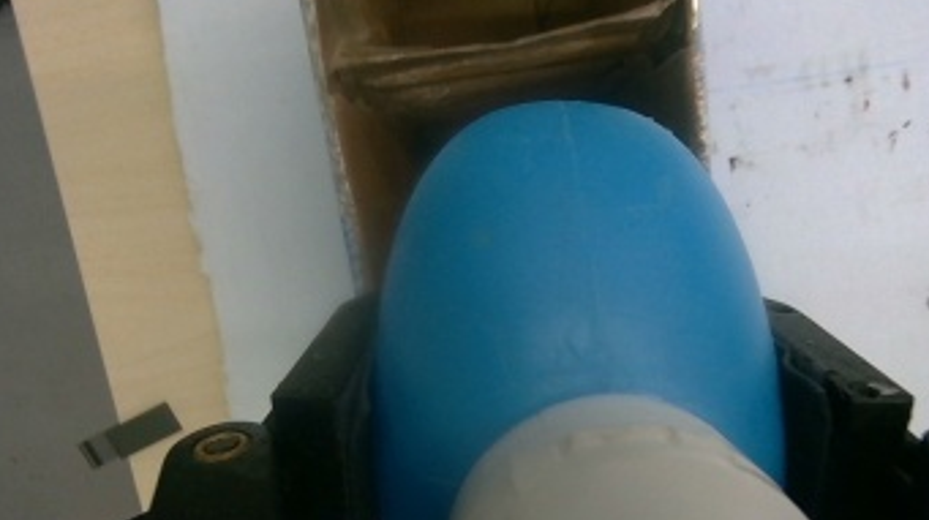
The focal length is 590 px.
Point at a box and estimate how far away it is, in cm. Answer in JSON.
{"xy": [557, 53], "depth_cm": 18.2}
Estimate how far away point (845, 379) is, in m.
0.076
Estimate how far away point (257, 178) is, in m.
0.327
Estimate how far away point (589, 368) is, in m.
0.071
